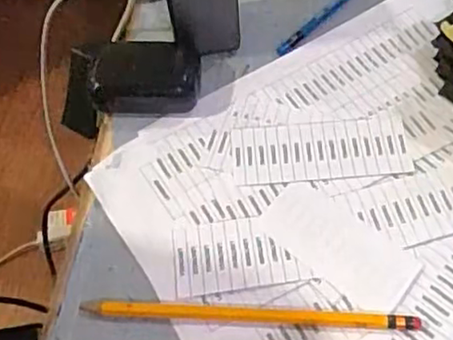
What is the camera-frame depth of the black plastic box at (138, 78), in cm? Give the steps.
Edge pixels: (90, 78), (200, 78)
Physical size across the view ≈ 7.8 cm
Size in the image = 200 - 90 = 110 px
Focal length ≈ 620 px
Distance from the camera = focal length * physical size / size in the image = 620 * 7.8 / 110 = 44.0 cm
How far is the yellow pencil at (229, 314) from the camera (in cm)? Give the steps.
Edge pixels: (80, 307), (421, 325)
Physical size across the view ≈ 19.1 cm
Size in the image = sqrt((421 - 80)^2 + (325 - 307)^2) = 341 px
Distance from the camera = focal length * physical size / size in the image = 620 * 19.1 / 341 = 34.7 cm
